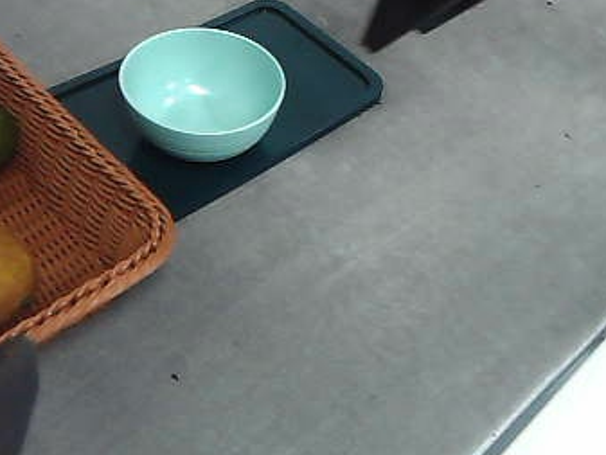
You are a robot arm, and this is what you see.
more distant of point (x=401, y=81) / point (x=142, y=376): point (x=401, y=81)
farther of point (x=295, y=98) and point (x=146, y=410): point (x=295, y=98)
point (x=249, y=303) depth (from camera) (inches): 21.7
